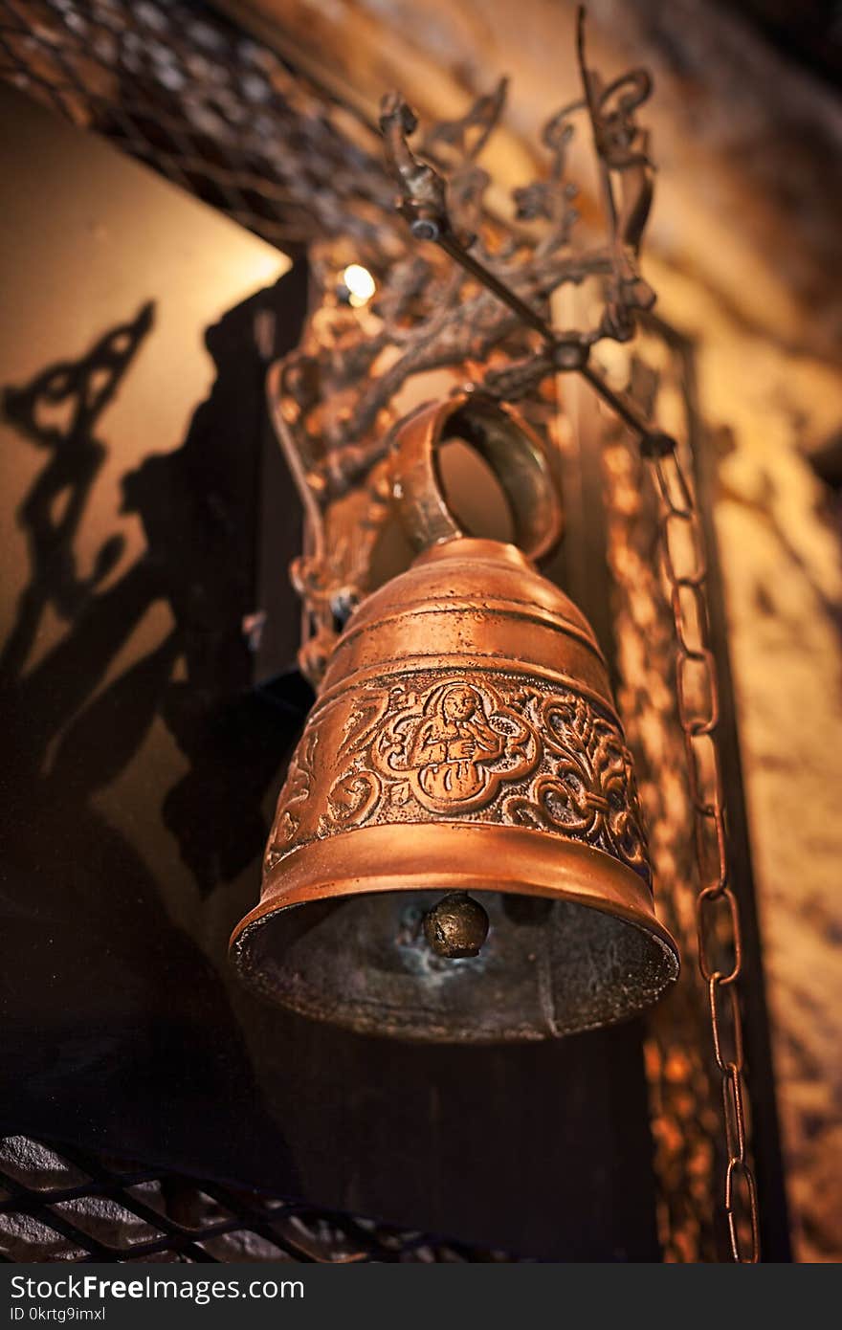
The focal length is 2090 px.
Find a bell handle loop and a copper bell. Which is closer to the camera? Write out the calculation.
Bell handle loop: at (499, 454), depth ≈ 64.0 cm
Copper bell: at (460, 790), depth ≈ 51.9 cm
Compare the depths: 51.9 < 64.0
Answer: copper bell
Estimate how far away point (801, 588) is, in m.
0.928
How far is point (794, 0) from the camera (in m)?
0.848
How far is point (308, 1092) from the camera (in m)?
0.642
